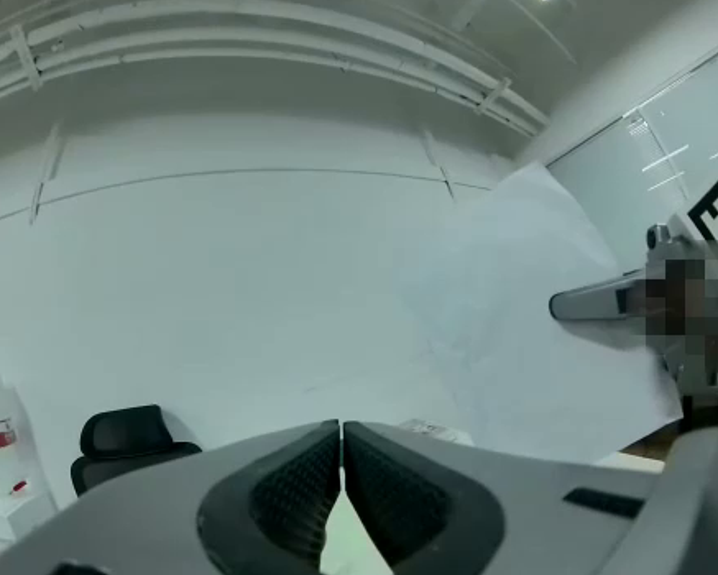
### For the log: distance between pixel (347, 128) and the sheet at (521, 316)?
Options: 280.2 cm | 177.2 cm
177.2 cm

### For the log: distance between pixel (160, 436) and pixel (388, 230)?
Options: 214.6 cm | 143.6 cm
143.6 cm

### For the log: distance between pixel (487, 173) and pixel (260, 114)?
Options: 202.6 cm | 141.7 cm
202.6 cm

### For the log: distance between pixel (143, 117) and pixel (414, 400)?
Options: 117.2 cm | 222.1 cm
222.1 cm

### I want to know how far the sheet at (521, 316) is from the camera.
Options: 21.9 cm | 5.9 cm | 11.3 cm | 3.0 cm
21.9 cm

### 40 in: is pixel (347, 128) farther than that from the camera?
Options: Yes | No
Yes

